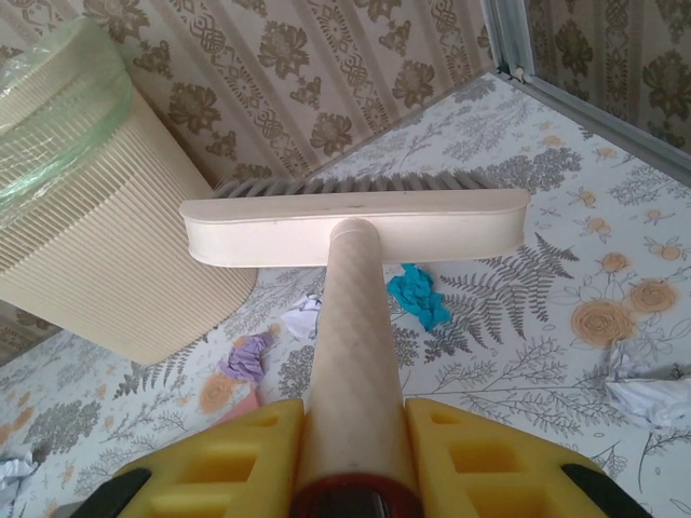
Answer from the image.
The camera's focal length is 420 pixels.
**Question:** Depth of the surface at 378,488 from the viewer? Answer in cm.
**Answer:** 6.9 cm

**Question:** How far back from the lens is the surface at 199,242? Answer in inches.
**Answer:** 7.1 in

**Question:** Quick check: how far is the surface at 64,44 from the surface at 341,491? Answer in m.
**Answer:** 0.393 m

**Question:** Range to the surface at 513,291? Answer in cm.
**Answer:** 36.4 cm

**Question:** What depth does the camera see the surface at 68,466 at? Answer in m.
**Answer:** 0.470 m

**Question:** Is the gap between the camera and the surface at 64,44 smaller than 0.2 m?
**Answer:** No

